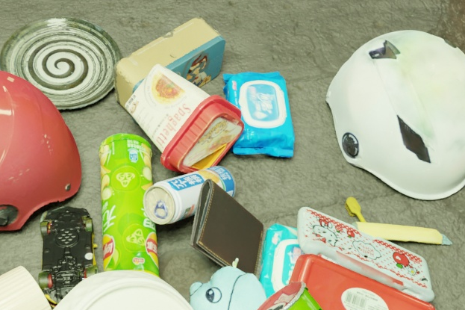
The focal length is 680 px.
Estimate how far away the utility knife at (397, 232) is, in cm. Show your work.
Opposite edges: (357, 229), (448, 238)
Actual size parallel to the image plane ≈ 12.5 cm
Size in pixels = √((448 − 357)² + (238 − 229)²) = 91 px
Depth = focal length × actual size / size in pixels = 680 × 12.5 / 91 = 93.4 cm
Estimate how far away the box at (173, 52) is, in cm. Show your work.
Opposite edges: (118, 100), (225, 40)
Actual size parallel to the image plane ≈ 17.8 cm
Size in pixels = √((225 − 118)² + (100 − 40)²) = 123 px
Depth = focal length × actual size / size in pixels = 680 × 17.8 / 123 = 98.4 cm
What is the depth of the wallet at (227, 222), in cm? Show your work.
Opposite edges: (205, 181), (257, 277)
Actual size parallel to the image plane ≈ 13.9 cm
Size in pixels = √((257 − 205)² + (277 − 181)²) = 109 px
Depth = focal length × actual size / size in pixels = 680 × 13.9 / 109 = 86.7 cm
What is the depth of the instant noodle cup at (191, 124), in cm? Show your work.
Opposite edges: (134, 90), (225, 154)
Actual size parallel to the image plane ≈ 15.0 cm
Size in pixels = √((225 − 134)² + (154 − 90)²) = 111 px
Depth = focal length × actual size / size in pixels = 680 × 15.0 / 111 = 91.9 cm
